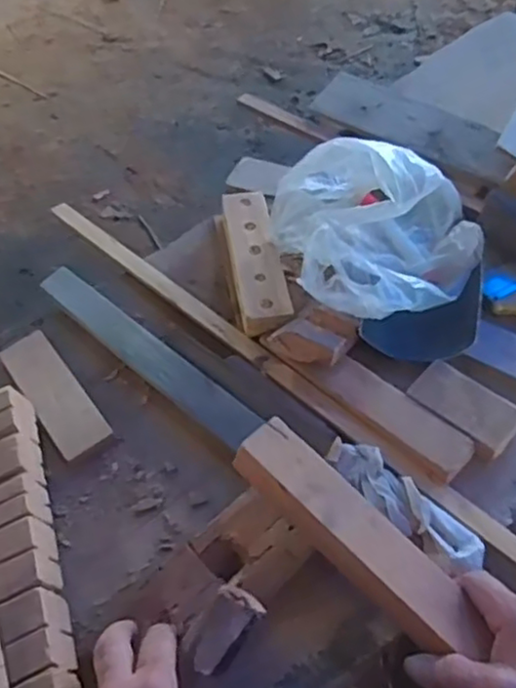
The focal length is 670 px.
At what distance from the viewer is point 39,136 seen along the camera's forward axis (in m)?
2.045

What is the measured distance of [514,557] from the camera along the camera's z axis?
18.25 inches

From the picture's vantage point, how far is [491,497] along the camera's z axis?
501 millimetres

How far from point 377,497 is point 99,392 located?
0.258 meters

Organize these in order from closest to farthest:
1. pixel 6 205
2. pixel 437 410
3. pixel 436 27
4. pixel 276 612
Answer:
1. pixel 276 612
2. pixel 437 410
3. pixel 6 205
4. pixel 436 27

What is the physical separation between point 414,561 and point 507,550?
0.079m

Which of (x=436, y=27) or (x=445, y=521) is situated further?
(x=436, y=27)

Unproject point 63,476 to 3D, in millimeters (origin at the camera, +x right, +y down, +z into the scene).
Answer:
(-154, 106, 553)

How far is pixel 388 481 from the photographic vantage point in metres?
0.503

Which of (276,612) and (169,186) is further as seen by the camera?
(169,186)

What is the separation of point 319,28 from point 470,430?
2.157 m

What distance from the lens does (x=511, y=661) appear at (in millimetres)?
391

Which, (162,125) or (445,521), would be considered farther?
(162,125)

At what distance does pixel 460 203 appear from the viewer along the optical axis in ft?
2.125

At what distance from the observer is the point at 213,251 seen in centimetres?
68.7

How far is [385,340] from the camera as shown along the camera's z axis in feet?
1.885

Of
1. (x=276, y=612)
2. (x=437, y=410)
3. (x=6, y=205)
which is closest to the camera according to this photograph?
(x=276, y=612)

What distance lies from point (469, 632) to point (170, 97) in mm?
1992

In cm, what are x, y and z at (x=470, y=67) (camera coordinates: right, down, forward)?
(28.7, -37.2, 88.6)

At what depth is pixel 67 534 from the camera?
20.69 inches

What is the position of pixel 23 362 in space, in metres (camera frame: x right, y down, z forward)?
(-0.209, 0.016, 0.622)

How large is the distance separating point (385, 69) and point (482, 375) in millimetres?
1805

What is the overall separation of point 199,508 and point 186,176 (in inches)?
58.41
